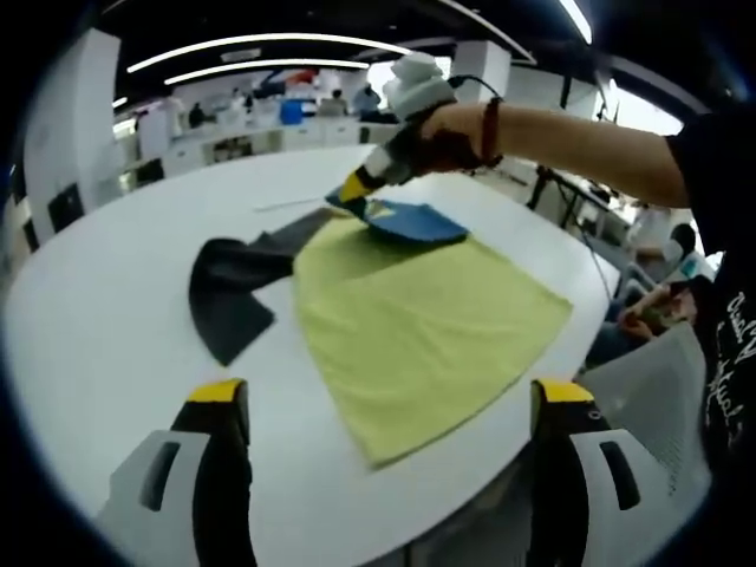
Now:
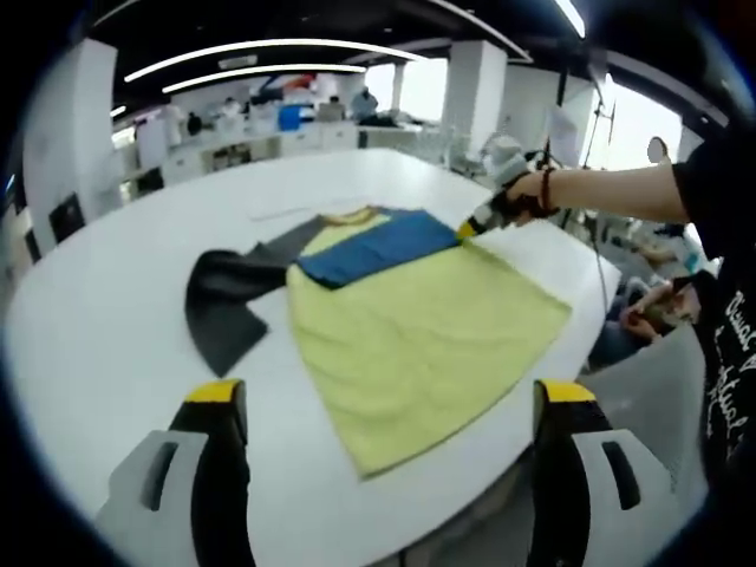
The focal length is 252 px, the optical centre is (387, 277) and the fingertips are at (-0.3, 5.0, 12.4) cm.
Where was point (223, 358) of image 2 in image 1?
[227, 348]
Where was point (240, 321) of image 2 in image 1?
[245, 310]
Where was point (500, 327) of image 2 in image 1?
[503, 322]
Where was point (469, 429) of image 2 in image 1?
[475, 421]
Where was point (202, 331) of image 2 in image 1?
[206, 319]
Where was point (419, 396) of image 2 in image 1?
[426, 387]
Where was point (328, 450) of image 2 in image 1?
[335, 440]
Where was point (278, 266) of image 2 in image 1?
[284, 255]
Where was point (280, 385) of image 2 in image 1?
[286, 374]
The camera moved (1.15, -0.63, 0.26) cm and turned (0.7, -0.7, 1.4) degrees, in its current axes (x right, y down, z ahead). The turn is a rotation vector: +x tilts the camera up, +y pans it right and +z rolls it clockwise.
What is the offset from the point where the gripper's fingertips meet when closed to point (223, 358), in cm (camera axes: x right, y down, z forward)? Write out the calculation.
Match in image 1: (227, 348)
Lens distortion: too large to triangulate
Depth by eye ~ 21.6 cm
Right of the camera ~ -17.5 cm
Down from the camera ~ 8.7 cm
From the fingertips = (right, down, depth) - fingertips = (-17.5, 8.7, 21.6) - (-0.3, 5.0, 12.4) = (-17.2, 3.7, 9.2) cm
Between the fingers? no
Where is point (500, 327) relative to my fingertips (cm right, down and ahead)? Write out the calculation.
Match in image 1: (503, 322)
Lens distortion: small
Without the rotation = (503, 322) rotated by (-0.7, 0.7, -1.4) degrees = (508, 323)
Parallax in x = 508 - 500 = 8 px, too small to triangulate
Depth by eye ~ 29.3 cm
Right of the camera ~ 14.3 cm
Down from the camera ~ 6.5 cm
From the fingertips = (right, down, depth) - fingertips = (14.3, 6.5, 29.3) - (-0.3, 5.0, 12.4) = (14.6, 1.5, 16.9) cm
Between the fingers? no
